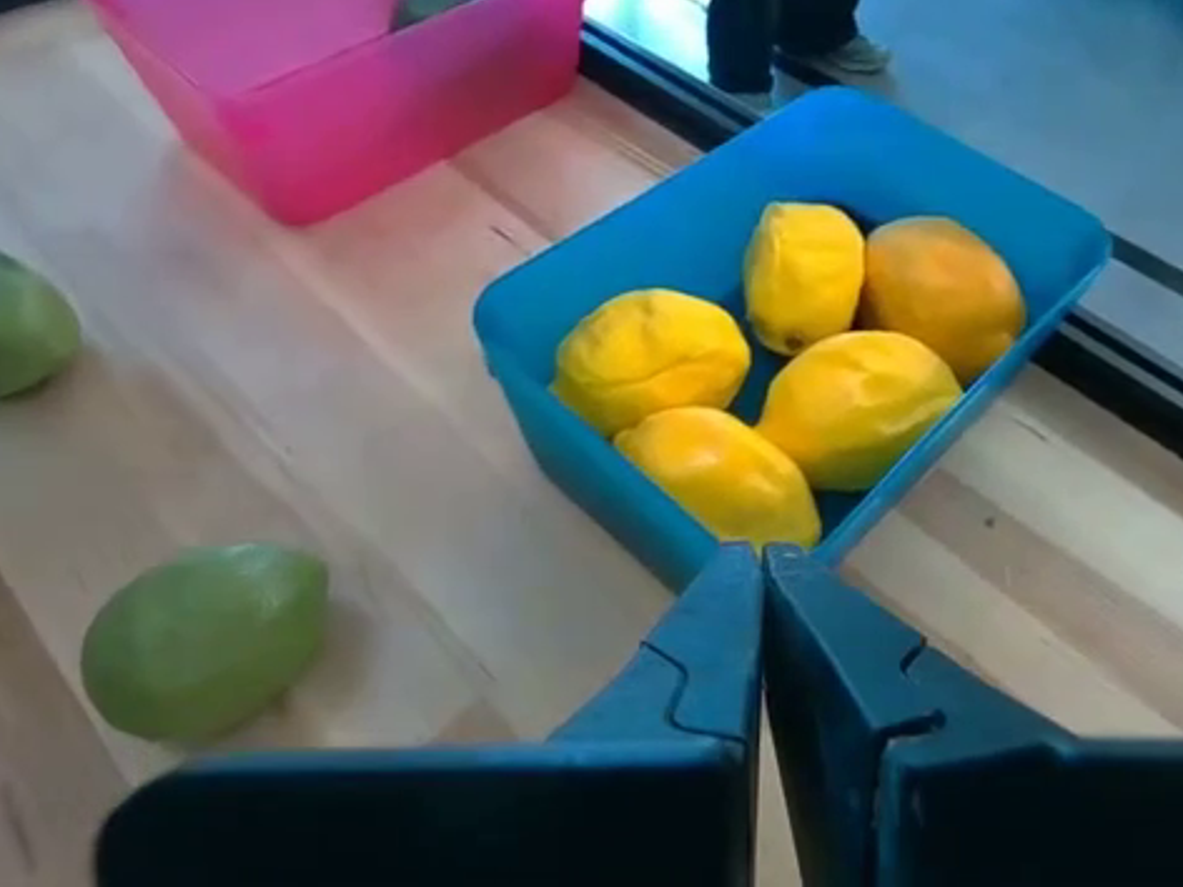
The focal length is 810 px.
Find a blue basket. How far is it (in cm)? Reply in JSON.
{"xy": [843, 151], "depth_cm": 32.2}
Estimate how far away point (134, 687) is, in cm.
19.7
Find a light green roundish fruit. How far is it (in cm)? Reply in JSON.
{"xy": [204, 640], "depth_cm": 20.3}
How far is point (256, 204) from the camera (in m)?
0.35
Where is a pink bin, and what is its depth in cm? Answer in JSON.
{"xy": [319, 101], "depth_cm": 32.8}
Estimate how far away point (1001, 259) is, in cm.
29.7
